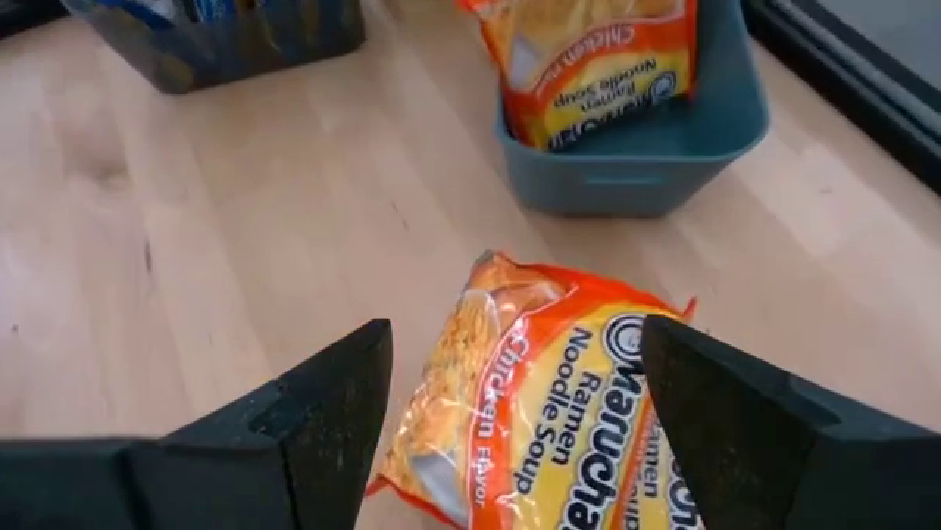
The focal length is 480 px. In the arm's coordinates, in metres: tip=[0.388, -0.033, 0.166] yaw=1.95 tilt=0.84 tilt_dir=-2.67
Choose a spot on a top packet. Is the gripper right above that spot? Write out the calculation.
Top packet: pixel (572, 390)
Going straight down, the gripper lands at: (518, 421)
Offset right in the image ≈ 0.022 m
Offset up in the image ≈ 0.010 m
Image right, in the arm's axes = (cos(yaw), sin(yaw)) = (cos(1.95), sin(1.95)) = (-0.370, 0.929)
Image up, in the arm's axes = (-sin(yaw), cos(yaw)) = (-0.929, -0.370)
Move = offset right × image right + offset up × image up = 0.022 × (-0.370, 0.929) + 0.010 × (-0.929, -0.370) = (-0.017, 0.017) m
Target = tip + move = (0.388, -0.033) + (-0.017, 0.017) = (0.371, -0.016) m
Distance to move = √((-0.017)² + 0.017²) = 0.024 m
Lined up (within 0.02 m)? 0.024 ≥ 0.02, so no
